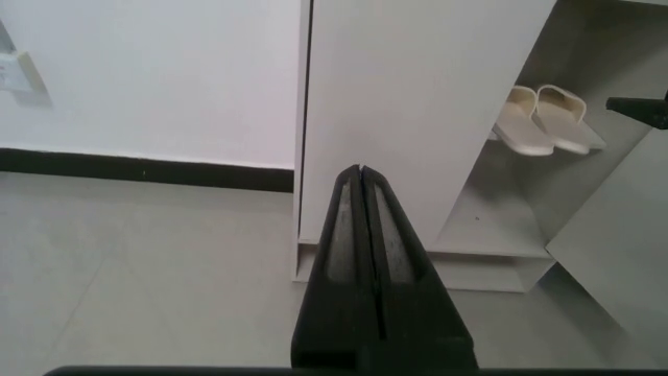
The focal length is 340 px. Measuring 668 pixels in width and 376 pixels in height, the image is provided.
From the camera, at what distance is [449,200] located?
1.494 ft

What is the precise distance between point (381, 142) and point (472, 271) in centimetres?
38.7

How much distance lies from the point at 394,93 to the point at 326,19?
0.326ft

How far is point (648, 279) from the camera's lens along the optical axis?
41.9cm

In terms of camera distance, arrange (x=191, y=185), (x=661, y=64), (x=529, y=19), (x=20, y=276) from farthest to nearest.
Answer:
(x=191, y=185) > (x=20, y=276) > (x=661, y=64) > (x=529, y=19)

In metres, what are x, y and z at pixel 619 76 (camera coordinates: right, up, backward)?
(0.385, 0.154, -0.451)

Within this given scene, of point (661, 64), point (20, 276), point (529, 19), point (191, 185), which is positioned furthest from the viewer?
point (191, 185)

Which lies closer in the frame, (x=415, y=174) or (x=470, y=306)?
(x=415, y=174)

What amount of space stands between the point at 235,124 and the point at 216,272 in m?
0.270

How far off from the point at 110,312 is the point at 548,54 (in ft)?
2.656

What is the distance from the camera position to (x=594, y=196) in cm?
45.7

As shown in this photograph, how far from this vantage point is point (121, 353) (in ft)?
1.594

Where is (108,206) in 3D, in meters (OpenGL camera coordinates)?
(-0.442, -0.030, -0.661)

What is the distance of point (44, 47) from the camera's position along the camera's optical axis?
54.2cm

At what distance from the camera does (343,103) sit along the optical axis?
35.4cm

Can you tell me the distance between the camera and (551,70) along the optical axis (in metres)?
0.560

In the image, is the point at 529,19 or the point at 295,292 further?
the point at 295,292

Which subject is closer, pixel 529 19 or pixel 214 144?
pixel 529 19

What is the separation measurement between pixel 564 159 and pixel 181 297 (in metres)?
0.656

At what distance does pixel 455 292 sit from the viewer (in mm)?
620

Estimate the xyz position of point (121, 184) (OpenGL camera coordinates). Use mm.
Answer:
(-437, 14, -696)

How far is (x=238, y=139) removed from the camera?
0.657m

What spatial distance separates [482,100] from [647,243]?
0.934 feet
